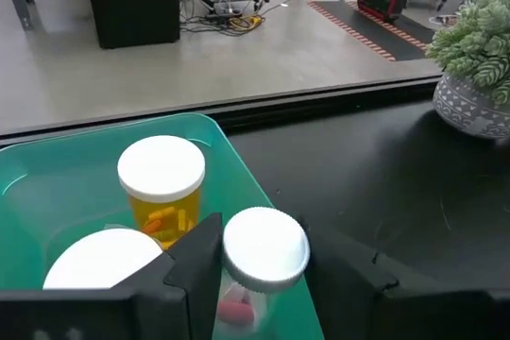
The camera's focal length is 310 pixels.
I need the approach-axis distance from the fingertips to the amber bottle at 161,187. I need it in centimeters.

4.1 cm

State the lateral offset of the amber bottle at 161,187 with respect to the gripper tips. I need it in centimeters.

Left by 4.5 cm

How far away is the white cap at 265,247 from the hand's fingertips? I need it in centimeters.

2.1 cm

